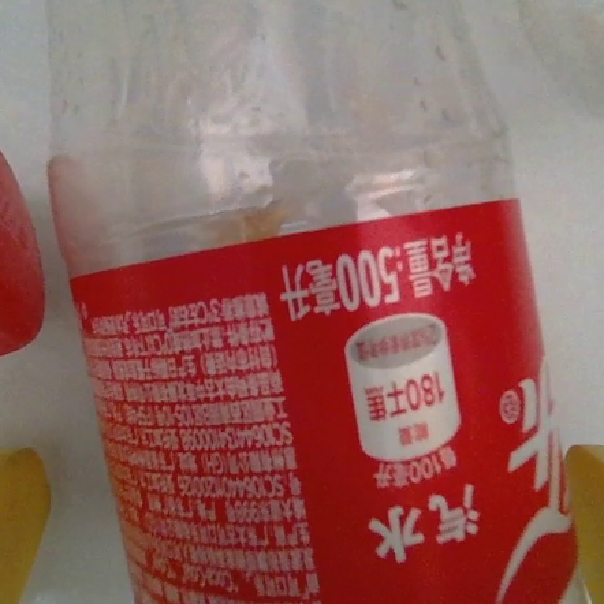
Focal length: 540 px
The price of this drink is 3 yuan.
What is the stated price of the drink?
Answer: 3 yuan
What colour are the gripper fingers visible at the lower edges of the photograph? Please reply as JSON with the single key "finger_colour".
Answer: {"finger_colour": "yellow"}
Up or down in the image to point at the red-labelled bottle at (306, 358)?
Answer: up
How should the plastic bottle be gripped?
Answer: Gently, to avoid crushing it.
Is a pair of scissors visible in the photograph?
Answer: No, there is none.
